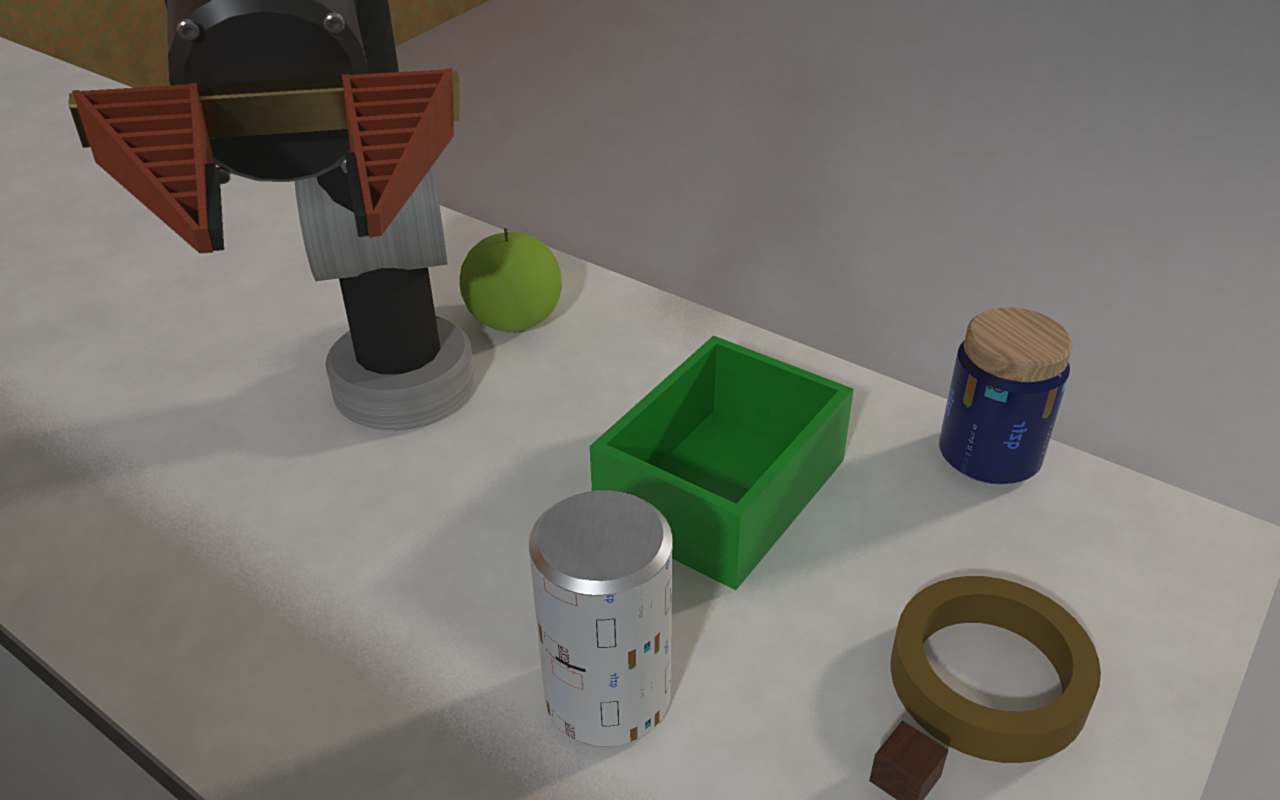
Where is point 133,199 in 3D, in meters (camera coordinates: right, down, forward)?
(-0.474, -0.188, 1.013)

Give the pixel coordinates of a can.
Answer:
(603, 615)

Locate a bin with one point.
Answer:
(726, 453)

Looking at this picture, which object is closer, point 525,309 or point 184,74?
point 184,74

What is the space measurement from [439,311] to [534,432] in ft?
0.57

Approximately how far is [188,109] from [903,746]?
41.9 cm

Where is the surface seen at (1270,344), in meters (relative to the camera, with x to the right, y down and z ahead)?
(1.341, -0.118, 2.302)

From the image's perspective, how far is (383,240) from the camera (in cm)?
66.4

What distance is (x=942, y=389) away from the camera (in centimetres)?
219.3

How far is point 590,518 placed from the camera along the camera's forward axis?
0.50 meters

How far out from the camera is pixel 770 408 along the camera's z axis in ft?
2.36

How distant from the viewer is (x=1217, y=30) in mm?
3761

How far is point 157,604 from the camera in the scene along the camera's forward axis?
62.5cm

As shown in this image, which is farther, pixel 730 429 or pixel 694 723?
pixel 730 429

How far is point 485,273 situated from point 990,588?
1.352 feet

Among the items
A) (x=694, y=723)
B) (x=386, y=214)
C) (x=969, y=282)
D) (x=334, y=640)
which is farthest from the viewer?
(x=969, y=282)

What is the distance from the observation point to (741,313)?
2.42 metres

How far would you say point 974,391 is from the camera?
65.9 centimetres

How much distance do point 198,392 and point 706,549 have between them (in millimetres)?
400
